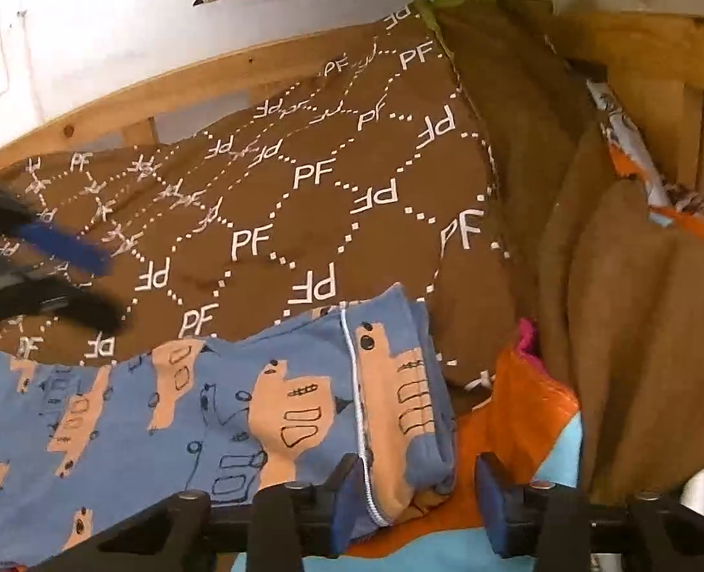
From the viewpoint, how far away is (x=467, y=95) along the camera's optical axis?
12.86 inches

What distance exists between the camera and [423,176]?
308 millimetres

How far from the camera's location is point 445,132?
319 mm

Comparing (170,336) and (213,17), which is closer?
(170,336)

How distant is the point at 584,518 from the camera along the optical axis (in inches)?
2.78

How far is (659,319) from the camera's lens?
11.7 centimetres

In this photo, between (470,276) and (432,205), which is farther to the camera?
(432,205)

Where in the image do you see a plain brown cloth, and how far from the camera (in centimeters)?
(660, 344), 11.4 centimeters

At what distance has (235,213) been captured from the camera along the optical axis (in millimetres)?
370

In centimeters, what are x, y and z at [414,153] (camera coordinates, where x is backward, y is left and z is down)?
(-32.8, -4.1, -9.3)

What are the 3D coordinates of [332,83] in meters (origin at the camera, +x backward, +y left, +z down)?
(-0.479, 0.025, -0.212)

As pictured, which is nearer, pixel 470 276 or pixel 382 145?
pixel 470 276

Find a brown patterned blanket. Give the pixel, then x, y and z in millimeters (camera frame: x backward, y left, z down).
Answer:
[298,214], at (-342, 38, -51)

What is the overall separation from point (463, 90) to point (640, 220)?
0.215 metres

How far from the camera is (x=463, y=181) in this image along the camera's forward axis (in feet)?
0.945

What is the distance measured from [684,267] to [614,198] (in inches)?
2.30

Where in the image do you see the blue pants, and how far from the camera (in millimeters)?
[169,421], 251 millimeters

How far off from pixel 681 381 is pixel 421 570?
94 millimetres

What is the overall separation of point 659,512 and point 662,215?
13.7cm

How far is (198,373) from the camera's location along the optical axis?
271mm
